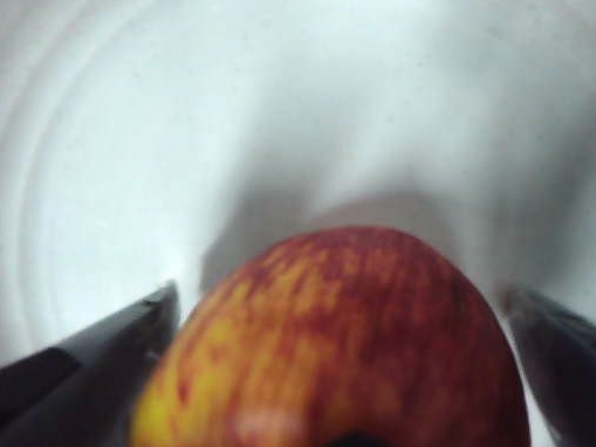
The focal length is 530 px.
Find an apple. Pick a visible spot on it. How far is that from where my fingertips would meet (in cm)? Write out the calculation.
Where the fingertips would meet: at (347, 299), depth ≈ 13.4 cm
Apple: at (338, 351), depth ≈ 7.8 cm
Ahead = object depth − fingertip depth = 7.8 − 13.4 = -5.6 cm
Right of the fingertips ≈ -0.1 cm
Down from the fingertips ≈ -0.3 cm
Distance = √(ahead² + right² + down²) = √((-5.6)² + (-0.1)² + (-0.3)²) = 5.6 cm
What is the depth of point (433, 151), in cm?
13.0
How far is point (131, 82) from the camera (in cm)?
12.4
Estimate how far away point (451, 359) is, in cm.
8.2
